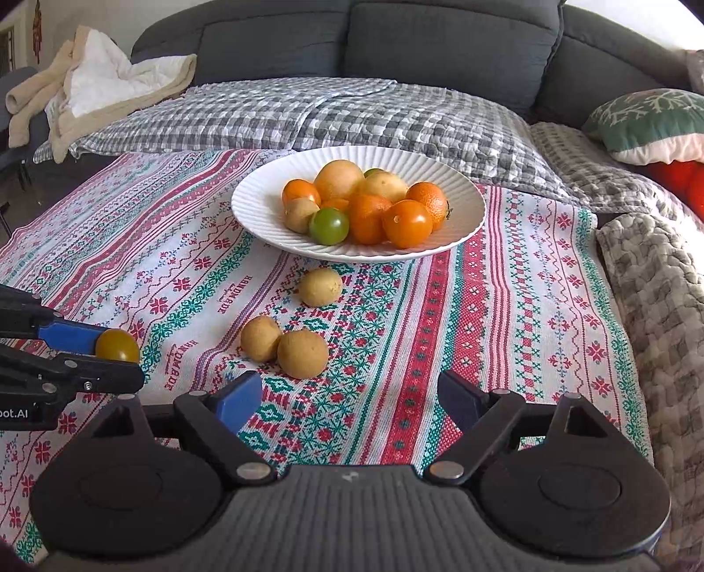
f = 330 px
The distance separating the white ribbed plate located at x=258, y=207 and the yellow-orange tomato located at x=407, y=223 is roughly 12.7 centimeters.
In reality, the yellow-orange tomato located at x=407, y=223 is 3.1 centimeters wide.
The tan round fruit located at x=304, y=352 measures 2.7 centimeters across.
